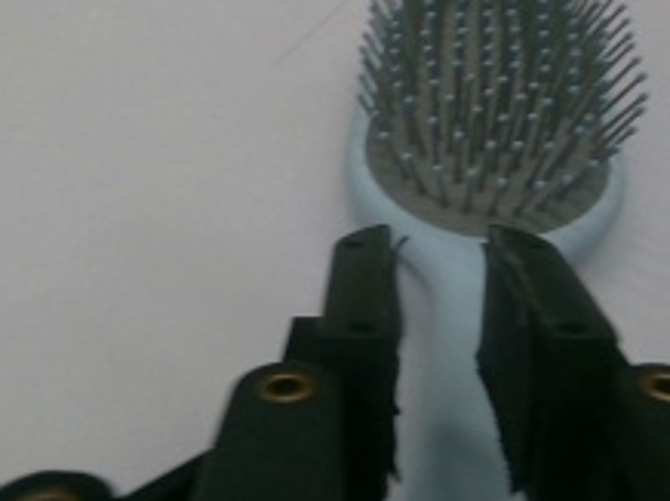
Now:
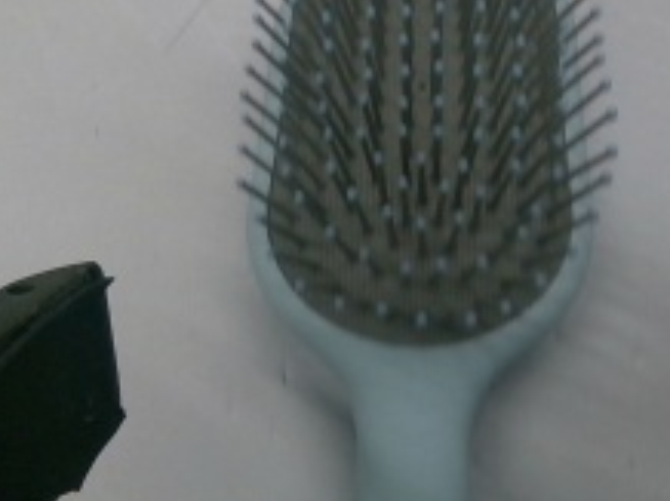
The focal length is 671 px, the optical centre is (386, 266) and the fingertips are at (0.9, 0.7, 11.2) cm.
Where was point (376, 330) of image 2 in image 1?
[452, 223]
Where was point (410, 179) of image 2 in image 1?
[483, 118]
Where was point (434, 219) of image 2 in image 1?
[501, 141]
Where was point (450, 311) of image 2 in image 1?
[514, 211]
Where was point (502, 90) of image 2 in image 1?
[557, 64]
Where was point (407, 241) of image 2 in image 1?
[479, 156]
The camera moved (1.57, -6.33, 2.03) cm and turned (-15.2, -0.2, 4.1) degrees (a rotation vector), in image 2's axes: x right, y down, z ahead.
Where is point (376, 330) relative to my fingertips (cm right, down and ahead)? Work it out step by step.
In image 1: (452, 223)
Lens distortion: small
With the camera's turn undone = (452, 223) rotated by (15.2, 0.2, -4.1) degrees = (448, 32)
Parallax in y = 32 - 330 = -298 px
Pixels from centre = 32 - 266 = -234 px
Depth = (focal length · move down - pixels from centre · move ahead) / parallax = (671 · (-6.33) - (-234) · 2.03) / (-298) = (-4247.43 - (-475.02)) / (-298) = -3772.41 / (-298) = 12.7 cm
Right of the camera = (x - centre x) · depth / focal length = (376 - 386) · 12.7 / 671 = -0.2 cm
Down from the camera = (y - centre y) · depth / focal length = (330 - 266) · 12.7 / 671 = 1.2 cm
Offset = (right, down, depth) - fingertips = (-0.2, 1.2, 12.7) - (0.9, 0.7, 11.2) = (-1.1, 0.5, 1.5) cm
Between the fingers? maybe
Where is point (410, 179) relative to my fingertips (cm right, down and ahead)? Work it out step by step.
In image 1: (483, 118)
Lens distortion: small
With the camera's turn undone = (483, 118) rotated by (15.2, 0.2, -4.1) degrees = (477, -93)
Parallax in y = -93 - 179 = -272 px
Pixels from centre = -93 - 266 = -359 px
Depth = (focal length · move down - pixels from centre · move ahead) / parallax = (671 · (-6.33) - (-359) · 2.03) / (-272) = (-4247.43 - (-728.77)) / (-272) = -3518.66 / (-272) = 12.9 cm
Right of the camera = (x - centre x) · depth / focal length = (410 - 386) · 12.9 / 671 = 0.5 cm
Down from the camera = (y - centre y) · depth / focal length = (179 - 266) · 12.9 / 671 = -1.7 cm
Offset = (right, down, depth) - fingertips = (0.5, -1.7, 12.9) - (0.9, 0.7, 11.2) = (-0.4, -2.4, 1.7) cm
Between the fingers? no
